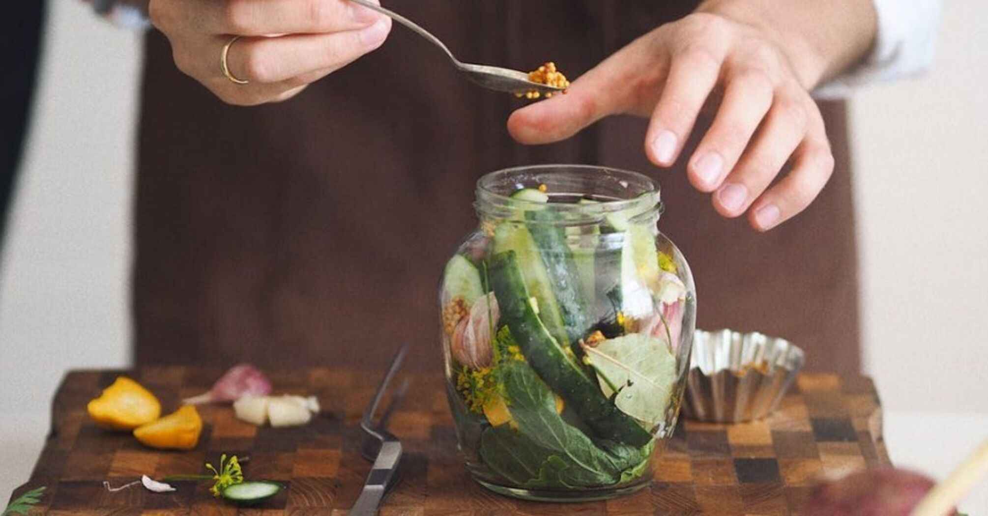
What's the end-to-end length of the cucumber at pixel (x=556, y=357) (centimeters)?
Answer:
The actual length of the cucumber at pixel (x=556, y=357) is close to 10.1cm.
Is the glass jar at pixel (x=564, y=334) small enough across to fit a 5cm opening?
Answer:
no
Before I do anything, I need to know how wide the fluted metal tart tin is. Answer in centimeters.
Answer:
The estimated width of the fluted metal tart tin is 6.4cm.
